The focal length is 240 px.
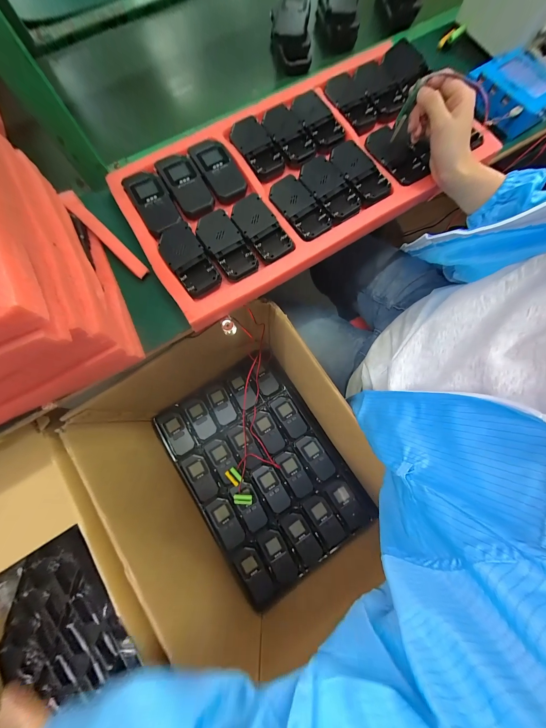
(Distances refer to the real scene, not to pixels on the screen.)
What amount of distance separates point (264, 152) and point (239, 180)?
6.2 centimetres

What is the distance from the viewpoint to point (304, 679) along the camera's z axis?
210 mm

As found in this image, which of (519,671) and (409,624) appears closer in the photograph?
(519,671)

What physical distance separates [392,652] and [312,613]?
1.138 feet

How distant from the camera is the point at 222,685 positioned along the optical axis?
255 mm

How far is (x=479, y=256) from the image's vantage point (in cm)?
27.3

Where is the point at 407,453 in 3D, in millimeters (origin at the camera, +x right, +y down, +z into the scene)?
(136, 90, 244)

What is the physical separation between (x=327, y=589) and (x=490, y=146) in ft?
2.800

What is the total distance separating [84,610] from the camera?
1.268 feet

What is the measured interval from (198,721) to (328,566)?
377 millimetres

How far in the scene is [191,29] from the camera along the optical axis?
19.88 inches

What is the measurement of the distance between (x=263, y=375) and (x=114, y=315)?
403 millimetres

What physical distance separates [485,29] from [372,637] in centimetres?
100.3

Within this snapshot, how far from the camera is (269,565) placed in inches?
22.19

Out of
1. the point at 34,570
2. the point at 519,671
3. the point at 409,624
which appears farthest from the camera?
the point at 34,570

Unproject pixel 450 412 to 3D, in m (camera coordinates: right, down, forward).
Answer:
(0.162, 0.044, 0.221)

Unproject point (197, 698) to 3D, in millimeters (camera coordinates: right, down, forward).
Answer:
(-76, 338, 245)

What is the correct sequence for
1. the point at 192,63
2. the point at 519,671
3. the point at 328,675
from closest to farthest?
1. the point at 519,671
2. the point at 328,675
3. the point at 192,63

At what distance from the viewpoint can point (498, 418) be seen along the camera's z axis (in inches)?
7.12

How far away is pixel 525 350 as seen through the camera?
0.178 meters

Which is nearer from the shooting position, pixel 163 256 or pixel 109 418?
pixel 163 256

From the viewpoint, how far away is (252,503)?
0.593m

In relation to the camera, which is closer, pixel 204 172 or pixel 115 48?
pixel 204 172
